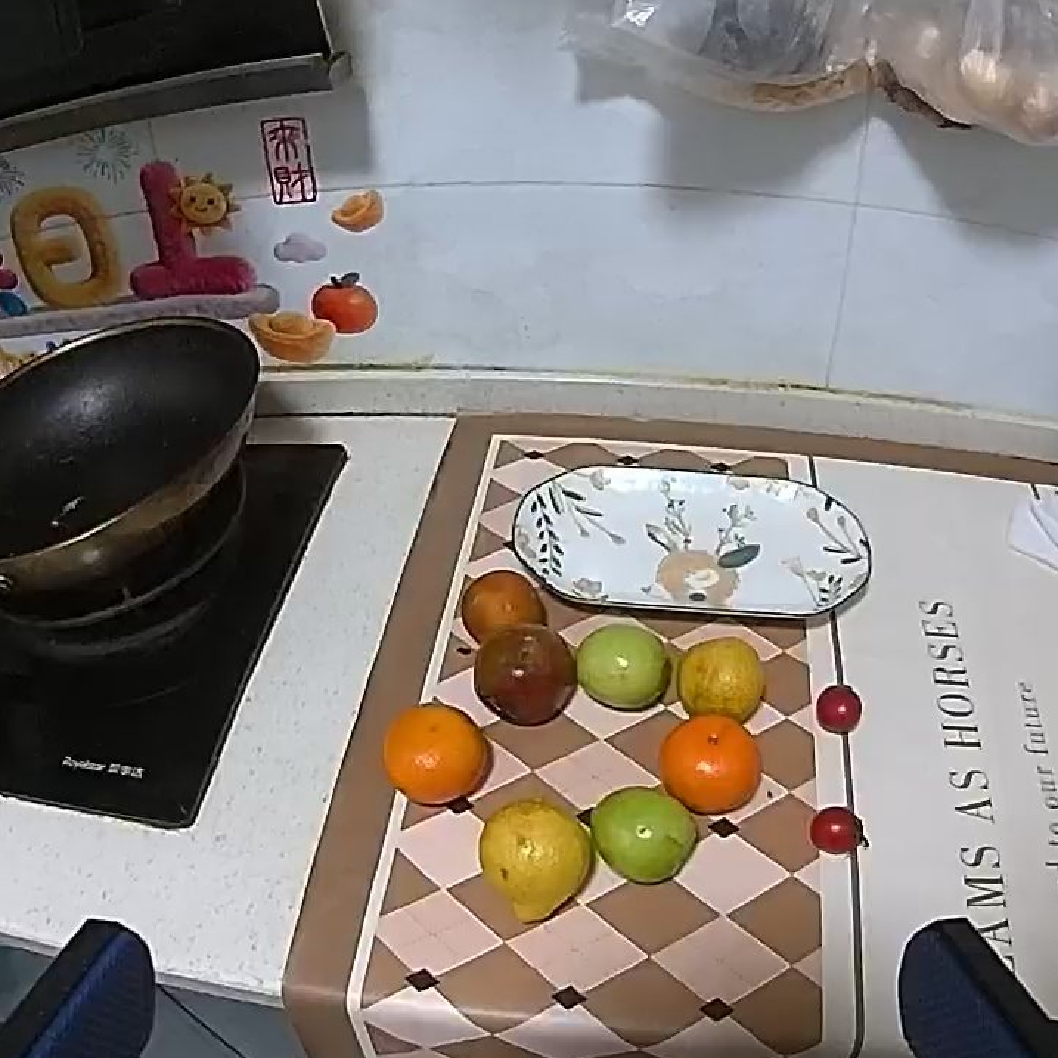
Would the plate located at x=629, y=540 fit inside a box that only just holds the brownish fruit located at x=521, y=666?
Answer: No.
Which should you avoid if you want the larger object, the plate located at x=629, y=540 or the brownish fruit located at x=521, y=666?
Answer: The brownish fruit.
